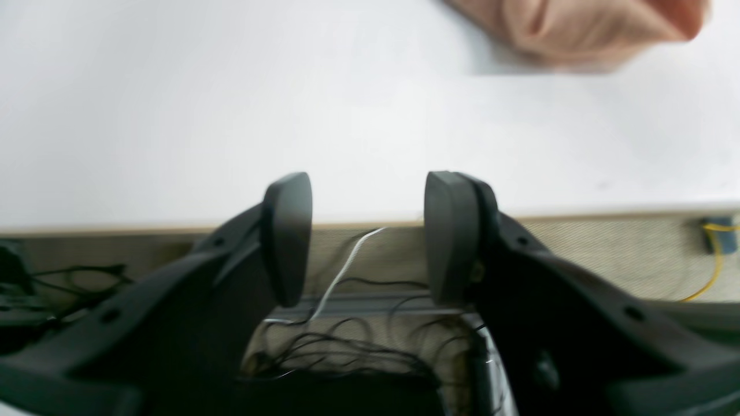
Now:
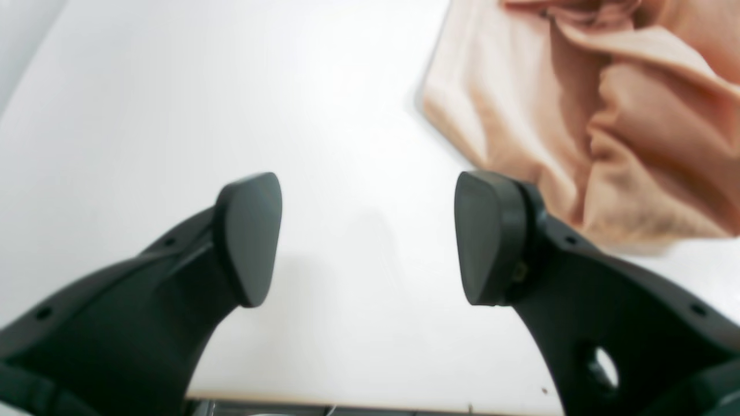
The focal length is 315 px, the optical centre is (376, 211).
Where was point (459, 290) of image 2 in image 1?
[419, 114]
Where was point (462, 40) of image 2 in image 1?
out of view
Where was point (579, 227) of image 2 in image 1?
[533, 38]
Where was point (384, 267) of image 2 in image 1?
[345, 98]
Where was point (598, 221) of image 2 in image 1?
[555, 25]
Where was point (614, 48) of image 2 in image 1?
out of view
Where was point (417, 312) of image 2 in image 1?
[378, 136]
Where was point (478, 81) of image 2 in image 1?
out of view
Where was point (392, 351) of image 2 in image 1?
[354, 172]
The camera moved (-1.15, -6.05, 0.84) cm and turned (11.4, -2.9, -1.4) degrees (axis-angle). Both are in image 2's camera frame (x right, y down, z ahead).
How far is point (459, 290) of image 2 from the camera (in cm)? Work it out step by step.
In image 1: (419, 114)
Lens distortion: small
Corrected for the turn = (419, 114) rotated by (-11.4, 2.9, 1.4) degrees = (435, 180)
Disparity in y = 180 - 290 = -110 px
Pixels from centre = 180 - 211 = -31 px
Depth = (focal length * move down - pixels from centre * move ahead) / disparity = (315 * (-6.05) - (-31) * 0.84) / (-110) = (-1905.75 - (-26.04)) / (-110) = -1879.71 / (-110) = 17.1 cm
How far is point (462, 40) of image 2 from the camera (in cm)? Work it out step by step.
In image 1: out of view, so can't triangulate
Estimated depth ~ 23.8 cm
